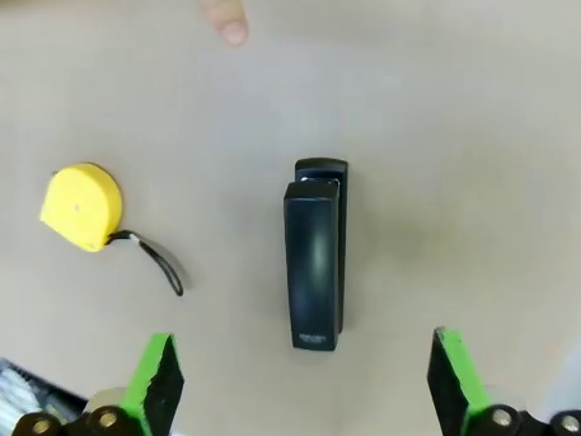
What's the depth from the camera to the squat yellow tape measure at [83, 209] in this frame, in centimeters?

30.8 cm from the camera.

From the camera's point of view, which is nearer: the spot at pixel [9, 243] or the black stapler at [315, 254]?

The black stapler at [315, 254] is in front.

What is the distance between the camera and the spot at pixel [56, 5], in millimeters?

I'd estimate 290 mm.

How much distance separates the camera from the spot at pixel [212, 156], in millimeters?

I'd estimate 300 mm.

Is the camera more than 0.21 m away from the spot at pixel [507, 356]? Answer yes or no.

yes

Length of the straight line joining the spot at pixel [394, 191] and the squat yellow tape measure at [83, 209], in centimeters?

Roughly 21.5 cm.

